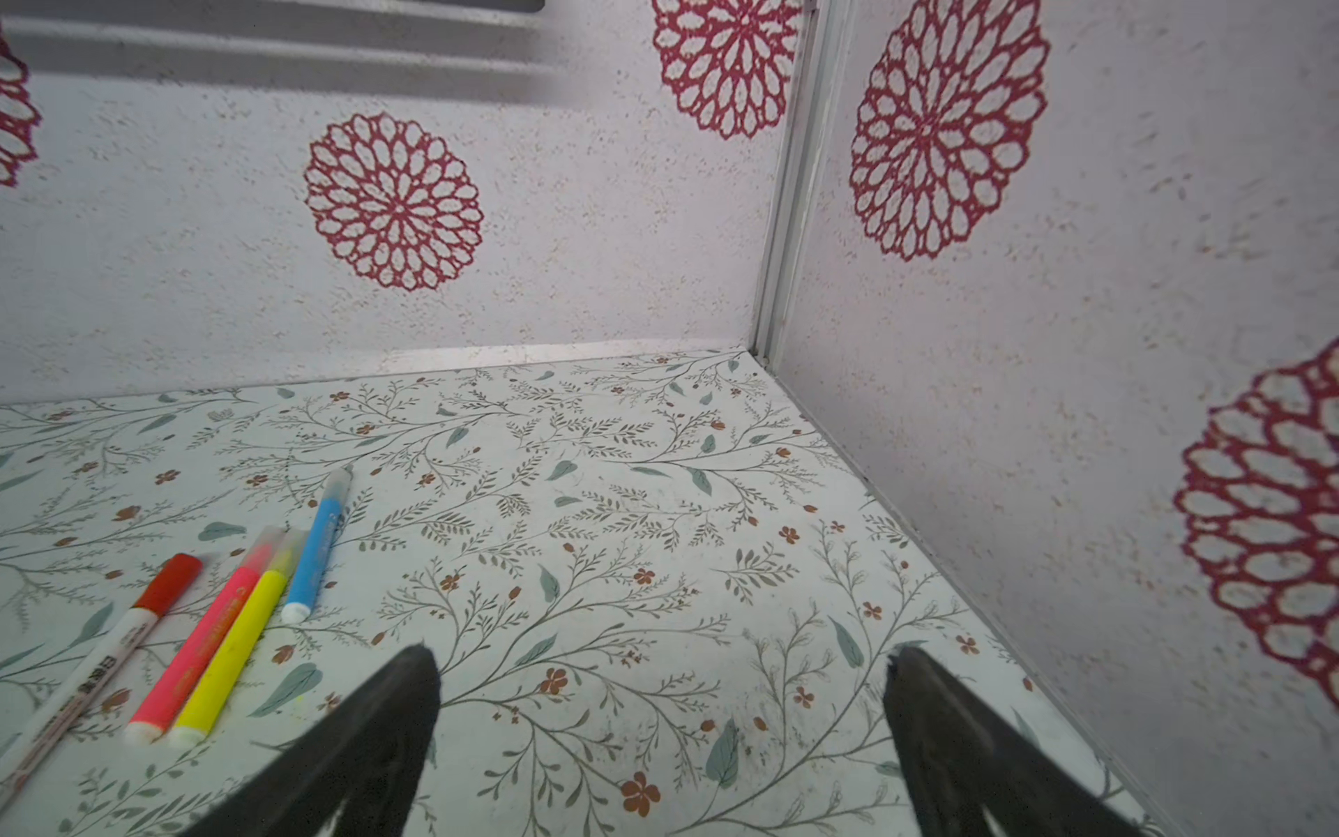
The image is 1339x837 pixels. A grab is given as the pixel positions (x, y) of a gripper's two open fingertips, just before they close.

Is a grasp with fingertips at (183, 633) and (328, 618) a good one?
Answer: Yes

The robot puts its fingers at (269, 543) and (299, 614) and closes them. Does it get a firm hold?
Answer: No

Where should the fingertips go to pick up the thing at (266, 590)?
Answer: [[221, 582], [343, 570]]

